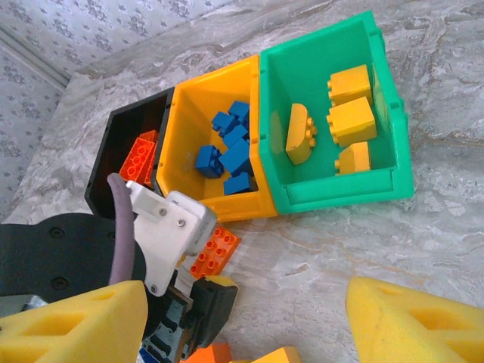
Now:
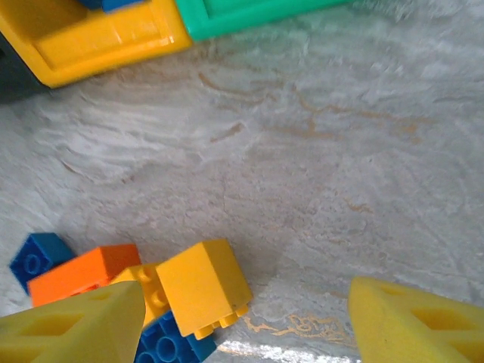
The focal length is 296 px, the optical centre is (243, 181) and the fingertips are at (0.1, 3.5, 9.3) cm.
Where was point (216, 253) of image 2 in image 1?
[291, 357]
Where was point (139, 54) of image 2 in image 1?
[243, 216]
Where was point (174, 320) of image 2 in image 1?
out of view
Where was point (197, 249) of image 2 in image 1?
[279, 353]
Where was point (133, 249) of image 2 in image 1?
[227, 348]
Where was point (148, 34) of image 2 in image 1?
[251, 208]
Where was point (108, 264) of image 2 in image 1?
[216, 358]
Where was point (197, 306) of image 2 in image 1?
out of view
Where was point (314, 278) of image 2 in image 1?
out of view
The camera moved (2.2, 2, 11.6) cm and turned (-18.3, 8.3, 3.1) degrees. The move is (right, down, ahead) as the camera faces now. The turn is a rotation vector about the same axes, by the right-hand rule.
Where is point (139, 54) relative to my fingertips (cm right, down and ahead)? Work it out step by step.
In image 1: (243, 216)
Lens distortion: small
Corrected for the turn = (243, 216) rotated by (18.3, -8.3, -3.1) degrees = (198, 121)
Parallax in y = 121 − 54 = 67 px
Pixels from centre = 121 − 181 = -60 px
Depth = (focal length × move down − pixels from centre × move ahead) ÷ parallax = (296 × 2 − (-60) × 11.6) ÷ 67 = (592 − (-696)) ÷ 67 = 1288 ÷ 67 = 19.2 cm
Right of the camera = (x − centre x) × depth ÷ focal length = (139 − 243) × 19.2 ÷ 296 = -6.7 cm
Down from the camera = (y − centre y) × depth ÷ focal length = (54 − 181) × 19.2 ÷ 296 = -8.2 cm
Offset = (right, down, depth) − fingertips = (-6.7, -8.2, 19.2) − (0.1, 3.5, 9.3) = (-6.8, -11.7, 9.9) cm
Is that point where the fingertips would close? no
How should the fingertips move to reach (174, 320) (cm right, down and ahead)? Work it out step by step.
In image 1: out of view, so can't triangulate
Depth by eye ≈ 16.4 cm
Right of the camera = (x − centre x) × depth ÷ focal length = (174 − 243) × 16.4 ÷ 296 = -3.8 cm
Down from the camera = (y − centre y) × depth ÷ focal length = (320 − 181) × 16.4 ÷ 296 = 7.7 cm
Offset = (right, down, depth) − fingertips = (-3.8, 7.7, 16.4) − (0.1, 3.5, 9.3) = (-3.9, 4.2, 7.1) cm
Is that point where the fingertips would close? no
